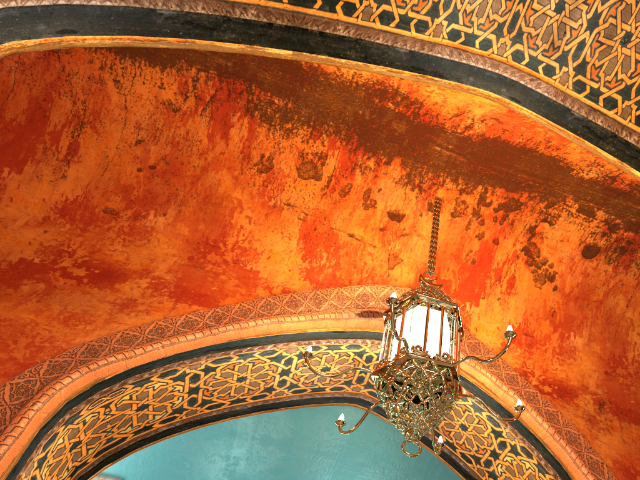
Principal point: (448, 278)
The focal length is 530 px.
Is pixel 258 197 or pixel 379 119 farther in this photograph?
pixel 258 197

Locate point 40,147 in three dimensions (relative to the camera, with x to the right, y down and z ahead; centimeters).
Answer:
(-307, -98, 399)

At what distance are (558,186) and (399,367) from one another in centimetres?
237

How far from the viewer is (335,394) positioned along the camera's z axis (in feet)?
16.0

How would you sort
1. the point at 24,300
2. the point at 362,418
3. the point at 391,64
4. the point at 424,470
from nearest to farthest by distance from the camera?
the point at 391,64
the point at 362,418
the point at 24,300
the point at 424,470

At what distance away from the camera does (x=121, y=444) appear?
3.90m

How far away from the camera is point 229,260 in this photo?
4.18m

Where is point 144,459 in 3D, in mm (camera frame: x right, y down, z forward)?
(-3347, 2017, 5916)

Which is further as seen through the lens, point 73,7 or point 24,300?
point 24,300

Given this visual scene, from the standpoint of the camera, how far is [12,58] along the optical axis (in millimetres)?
3868

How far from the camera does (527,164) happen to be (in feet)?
13.9

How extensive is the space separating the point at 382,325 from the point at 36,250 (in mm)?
2496

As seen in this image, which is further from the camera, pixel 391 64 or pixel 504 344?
pixel 504 344

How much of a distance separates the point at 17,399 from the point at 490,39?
10.7ft

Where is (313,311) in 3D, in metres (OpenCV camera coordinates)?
(-1.05, 0.26, 4.15)

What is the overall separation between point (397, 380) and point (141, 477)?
16.3 ft

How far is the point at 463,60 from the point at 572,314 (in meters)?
2.70

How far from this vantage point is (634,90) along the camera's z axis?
283 cm

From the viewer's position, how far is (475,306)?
4647 mm

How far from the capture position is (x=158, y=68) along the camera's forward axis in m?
3.91

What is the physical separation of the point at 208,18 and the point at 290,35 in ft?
1.20

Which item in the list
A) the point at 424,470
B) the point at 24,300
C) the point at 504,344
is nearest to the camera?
the point at 24,300

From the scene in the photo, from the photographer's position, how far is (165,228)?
411cm
